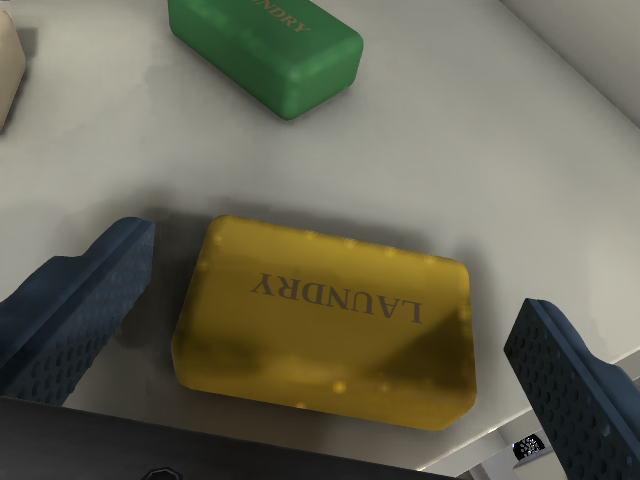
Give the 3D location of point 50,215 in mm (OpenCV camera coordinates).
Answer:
(-99, -9, 184)

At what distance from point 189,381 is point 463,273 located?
0.301 ft

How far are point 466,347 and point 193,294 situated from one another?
3.19 inches

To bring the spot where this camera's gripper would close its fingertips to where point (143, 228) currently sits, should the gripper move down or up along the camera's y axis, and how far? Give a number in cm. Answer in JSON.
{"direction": "up", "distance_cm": 1.8}

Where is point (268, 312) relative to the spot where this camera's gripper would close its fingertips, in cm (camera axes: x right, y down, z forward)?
(-2.0, 0.6, -0.9)

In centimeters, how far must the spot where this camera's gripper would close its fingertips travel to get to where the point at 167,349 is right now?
5.9

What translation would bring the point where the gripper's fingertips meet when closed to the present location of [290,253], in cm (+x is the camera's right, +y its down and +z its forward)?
(-1.4, -1.0, 0.4)

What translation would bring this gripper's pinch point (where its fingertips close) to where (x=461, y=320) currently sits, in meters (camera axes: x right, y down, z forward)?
(0.038, 0.010, 0.001)

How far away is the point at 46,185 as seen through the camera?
0.192m

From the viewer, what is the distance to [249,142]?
8.79 inches

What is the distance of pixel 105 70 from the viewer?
0.235 m

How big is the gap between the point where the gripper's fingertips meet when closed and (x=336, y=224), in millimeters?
57

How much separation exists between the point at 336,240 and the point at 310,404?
5.1cm

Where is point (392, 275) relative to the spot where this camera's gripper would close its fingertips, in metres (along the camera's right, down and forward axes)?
(0.018, -0.003, 0.006)

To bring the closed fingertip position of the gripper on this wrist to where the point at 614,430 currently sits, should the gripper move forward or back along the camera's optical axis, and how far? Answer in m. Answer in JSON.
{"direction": "back", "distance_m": 0.049}

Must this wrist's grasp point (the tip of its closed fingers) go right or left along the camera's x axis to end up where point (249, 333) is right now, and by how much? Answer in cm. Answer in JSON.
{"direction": "left", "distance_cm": 2.5}

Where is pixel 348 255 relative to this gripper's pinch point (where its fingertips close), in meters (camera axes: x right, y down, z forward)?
(0.004, -0.010, 0.007)

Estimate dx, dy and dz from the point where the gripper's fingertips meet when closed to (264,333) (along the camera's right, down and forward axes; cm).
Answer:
(-2.1, 1.1, -1.3)

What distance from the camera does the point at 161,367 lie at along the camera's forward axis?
0.159 m

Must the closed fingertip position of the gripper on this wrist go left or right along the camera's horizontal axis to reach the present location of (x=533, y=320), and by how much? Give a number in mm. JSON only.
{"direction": "right", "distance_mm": 55}
